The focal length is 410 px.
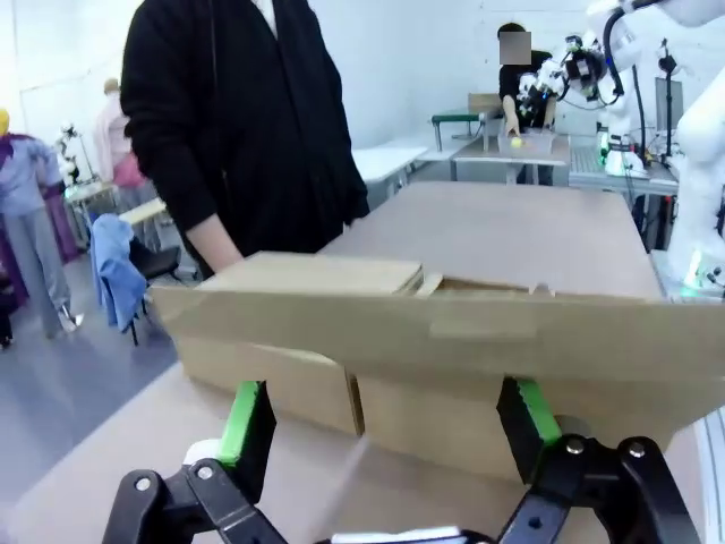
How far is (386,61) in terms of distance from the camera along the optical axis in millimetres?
2872

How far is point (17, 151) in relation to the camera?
171.8 centimetres

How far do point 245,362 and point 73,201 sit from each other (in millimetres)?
4144

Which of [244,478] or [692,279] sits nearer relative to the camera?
[244,478]

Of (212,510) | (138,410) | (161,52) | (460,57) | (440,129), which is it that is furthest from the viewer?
(460,57)

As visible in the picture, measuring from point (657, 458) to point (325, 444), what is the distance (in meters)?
0.317

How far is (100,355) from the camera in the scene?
2063mm

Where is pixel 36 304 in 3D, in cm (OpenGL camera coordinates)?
(-218.2, -17.6, -213.7)

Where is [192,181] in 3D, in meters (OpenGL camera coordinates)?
(-0.272, 0.153, -0.606)

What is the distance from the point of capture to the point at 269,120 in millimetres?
673

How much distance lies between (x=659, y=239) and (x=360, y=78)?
2203mm

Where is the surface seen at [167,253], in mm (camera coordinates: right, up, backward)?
(-1120, 142, -2177)

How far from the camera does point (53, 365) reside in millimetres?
2007

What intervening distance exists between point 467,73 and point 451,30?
0.372 meters

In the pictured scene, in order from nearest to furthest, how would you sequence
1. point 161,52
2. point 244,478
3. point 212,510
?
point 212,510
point 244,478
point 161,52

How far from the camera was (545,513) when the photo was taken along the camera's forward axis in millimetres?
72

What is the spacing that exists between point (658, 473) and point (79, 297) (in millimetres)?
3673

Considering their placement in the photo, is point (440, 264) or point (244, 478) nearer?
point (244, 478)

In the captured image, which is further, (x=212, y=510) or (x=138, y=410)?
(x=138, y=410)

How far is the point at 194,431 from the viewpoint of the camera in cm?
38.5

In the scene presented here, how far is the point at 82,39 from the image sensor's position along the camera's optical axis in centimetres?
317.8

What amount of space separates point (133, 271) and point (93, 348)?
0.644 metres

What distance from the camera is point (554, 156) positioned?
1737mm
